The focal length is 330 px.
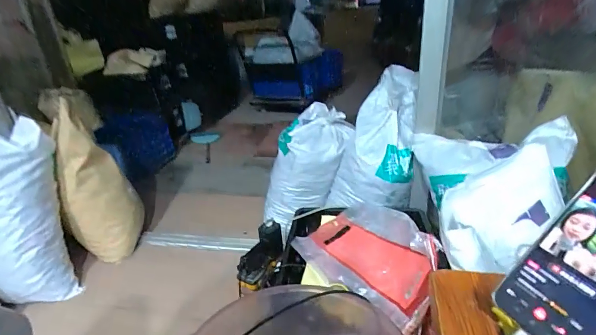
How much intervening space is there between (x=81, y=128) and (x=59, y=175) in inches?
8.23

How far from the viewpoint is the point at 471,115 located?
1303 millimetres

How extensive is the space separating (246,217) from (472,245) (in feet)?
4.825

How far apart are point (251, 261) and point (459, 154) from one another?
738 mm

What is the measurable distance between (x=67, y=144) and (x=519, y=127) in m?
1.741

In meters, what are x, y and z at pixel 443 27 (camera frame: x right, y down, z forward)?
(0.420, -0.401, 0.959)

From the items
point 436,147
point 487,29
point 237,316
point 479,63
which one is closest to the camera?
point 237,316

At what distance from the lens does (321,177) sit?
1.229 m

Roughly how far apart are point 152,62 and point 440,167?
2.298m

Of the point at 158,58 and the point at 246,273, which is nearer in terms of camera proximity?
the point at 246,273

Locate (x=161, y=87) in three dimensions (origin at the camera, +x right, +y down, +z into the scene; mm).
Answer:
(-1073, -628, 2595)

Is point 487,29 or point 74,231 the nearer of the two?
point 74,231

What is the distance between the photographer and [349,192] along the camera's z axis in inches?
45.49

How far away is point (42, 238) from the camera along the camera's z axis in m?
1.219

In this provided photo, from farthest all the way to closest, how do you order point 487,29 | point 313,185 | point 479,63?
point 487,29 > point 479,63 > point 313,185

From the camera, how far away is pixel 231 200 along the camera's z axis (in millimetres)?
1886

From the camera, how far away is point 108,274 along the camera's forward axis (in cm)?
136.8

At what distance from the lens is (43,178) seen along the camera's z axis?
1.191m

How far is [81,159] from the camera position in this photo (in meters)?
1.324

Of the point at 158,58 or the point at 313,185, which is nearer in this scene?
the point at 313,185

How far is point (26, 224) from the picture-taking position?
115.5cm

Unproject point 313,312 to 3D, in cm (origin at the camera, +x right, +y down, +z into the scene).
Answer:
(3.5, 31.8, 72.0)

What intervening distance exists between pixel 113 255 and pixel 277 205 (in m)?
0.761
